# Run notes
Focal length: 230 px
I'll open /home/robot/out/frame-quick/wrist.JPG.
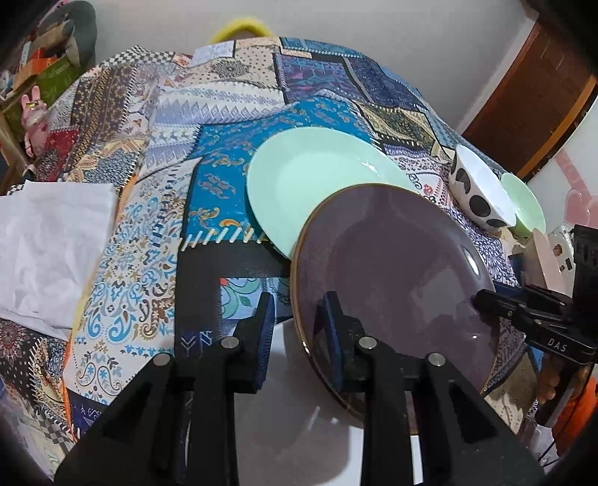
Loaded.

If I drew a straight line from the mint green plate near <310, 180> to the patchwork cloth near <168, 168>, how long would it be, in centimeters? 17.4 cm
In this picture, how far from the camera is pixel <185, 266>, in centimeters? 15.2 cm
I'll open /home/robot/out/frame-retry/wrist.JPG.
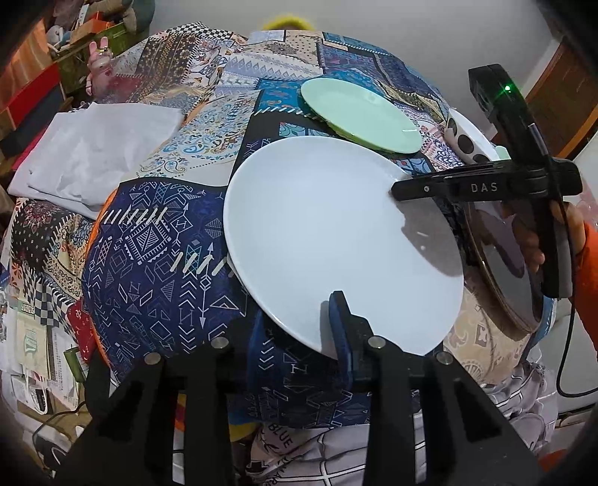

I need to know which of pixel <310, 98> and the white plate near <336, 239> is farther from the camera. Pixel <310, 98>
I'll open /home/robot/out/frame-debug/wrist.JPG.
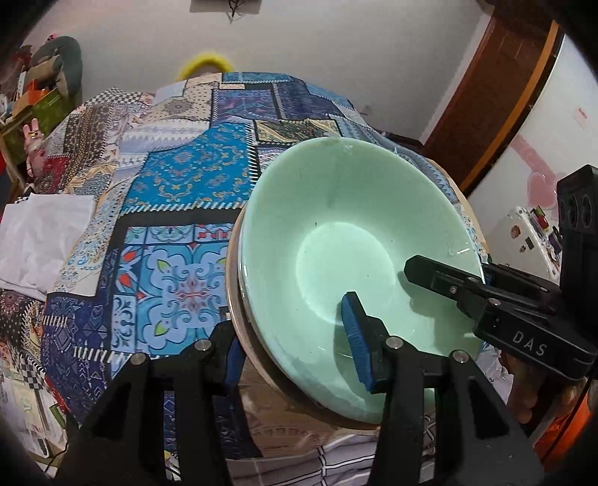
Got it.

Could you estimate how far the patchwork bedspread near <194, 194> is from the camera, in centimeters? 30.5 cm
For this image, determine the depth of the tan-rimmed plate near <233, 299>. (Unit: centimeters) 8.7 cm
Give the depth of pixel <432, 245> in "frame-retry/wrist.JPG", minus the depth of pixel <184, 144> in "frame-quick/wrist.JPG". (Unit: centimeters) -11.7 cm
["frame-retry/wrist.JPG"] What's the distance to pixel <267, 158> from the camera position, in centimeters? 15.9 cm
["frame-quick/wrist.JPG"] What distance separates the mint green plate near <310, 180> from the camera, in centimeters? 21.4 cm
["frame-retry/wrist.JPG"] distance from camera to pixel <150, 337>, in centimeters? 11.4 cm
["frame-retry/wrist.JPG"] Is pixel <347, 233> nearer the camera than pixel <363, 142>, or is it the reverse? Pixel <347, 233>
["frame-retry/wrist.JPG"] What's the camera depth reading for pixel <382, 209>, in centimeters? 18.6 cm
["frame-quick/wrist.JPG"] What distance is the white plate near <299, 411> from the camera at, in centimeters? 11.1 cm
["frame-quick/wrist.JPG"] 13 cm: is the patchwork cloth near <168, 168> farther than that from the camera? Yes
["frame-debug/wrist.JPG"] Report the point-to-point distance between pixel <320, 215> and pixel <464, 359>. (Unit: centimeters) 11.2 cm
